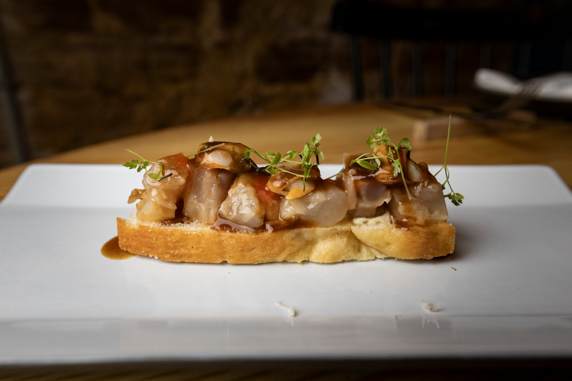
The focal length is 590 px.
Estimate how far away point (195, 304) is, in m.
0.221
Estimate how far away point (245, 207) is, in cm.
24.9
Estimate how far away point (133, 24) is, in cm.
63.5
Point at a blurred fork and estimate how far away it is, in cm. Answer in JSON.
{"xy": [515, 99], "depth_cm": 45.7}
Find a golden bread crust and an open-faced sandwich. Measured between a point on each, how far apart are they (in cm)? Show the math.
Golden bread crust: pixel (284, 243), depth ~ 25.1 cm
Open-faced sandwich: pixel (289, 205), depth ~ 25.0 cm
Difference in the image plane ~ 1.6 cm
Depth difference = 25.1 - 25.0 = 0.1 cm
Distance = sqrt(difference in the image plane**2 + depth difference**2) = sqrt(1.6**2 + 0.1**2) = 1.6 cm
